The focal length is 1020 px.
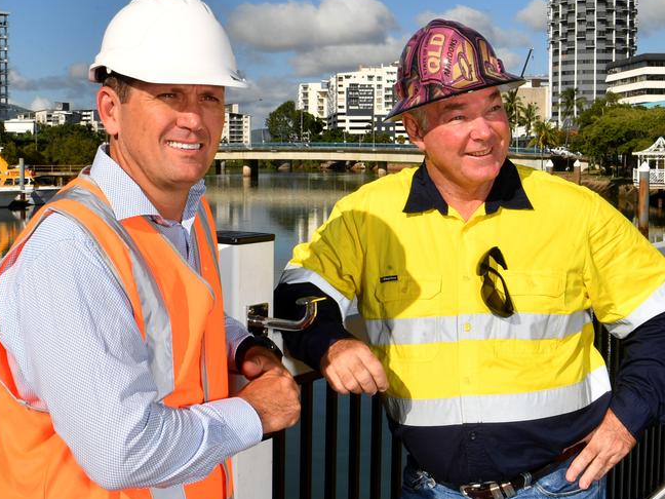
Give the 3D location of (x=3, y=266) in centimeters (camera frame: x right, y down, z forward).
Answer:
(-41, 2, 130)

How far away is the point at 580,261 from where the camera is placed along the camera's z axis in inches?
78.4

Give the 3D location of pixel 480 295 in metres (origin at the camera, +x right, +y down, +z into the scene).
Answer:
(0.28, 0.09, 1.92)

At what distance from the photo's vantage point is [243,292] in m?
1.86

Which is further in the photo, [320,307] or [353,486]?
[353,486]

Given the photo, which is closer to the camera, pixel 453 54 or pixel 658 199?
pixel 453 54

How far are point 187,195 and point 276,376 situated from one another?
311mm

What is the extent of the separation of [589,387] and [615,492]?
4.81 ft

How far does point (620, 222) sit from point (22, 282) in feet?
3.99

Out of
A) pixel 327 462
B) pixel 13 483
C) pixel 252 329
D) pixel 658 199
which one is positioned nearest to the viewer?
pixel 13 483

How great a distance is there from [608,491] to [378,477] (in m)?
1.28

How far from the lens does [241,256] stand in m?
1.85

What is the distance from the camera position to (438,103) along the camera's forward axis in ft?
6.47

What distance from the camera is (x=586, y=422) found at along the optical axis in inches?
78.1

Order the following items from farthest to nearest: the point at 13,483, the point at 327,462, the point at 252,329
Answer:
1. the point at 327,462
2. the point at 252,329
3. the point at 13,483

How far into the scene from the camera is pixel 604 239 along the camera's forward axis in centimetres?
200

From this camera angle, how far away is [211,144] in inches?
62.5

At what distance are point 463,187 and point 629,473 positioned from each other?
1.84 m

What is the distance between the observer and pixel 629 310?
2023 mm

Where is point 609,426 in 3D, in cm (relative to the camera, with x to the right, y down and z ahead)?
(54, 34, 194)

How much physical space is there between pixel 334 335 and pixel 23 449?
67cm

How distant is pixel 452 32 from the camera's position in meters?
1.93

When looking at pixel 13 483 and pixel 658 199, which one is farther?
pixel 658 199
